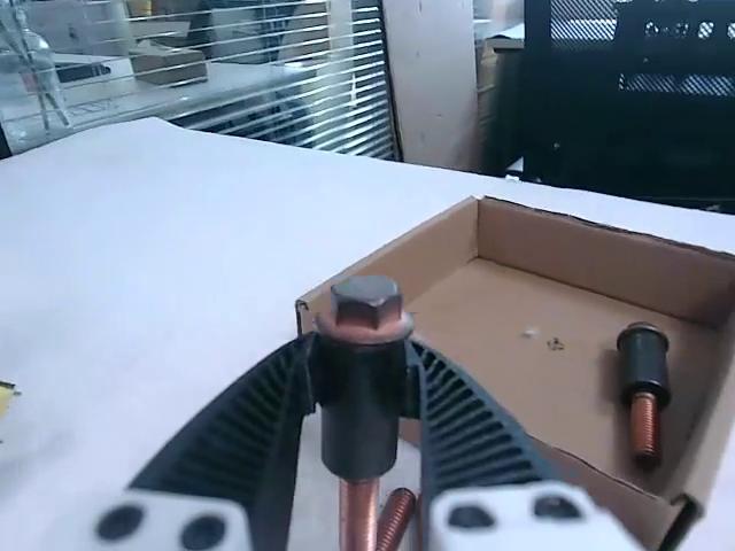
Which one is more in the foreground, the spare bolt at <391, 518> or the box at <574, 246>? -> The spare bolt.
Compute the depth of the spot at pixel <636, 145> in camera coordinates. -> ~26 in.
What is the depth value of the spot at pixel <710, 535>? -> ~7 in.
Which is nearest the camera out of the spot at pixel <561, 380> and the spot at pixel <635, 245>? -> The spot at pixel <561, 380>.
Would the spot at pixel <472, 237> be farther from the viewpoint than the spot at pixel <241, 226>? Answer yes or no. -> No.
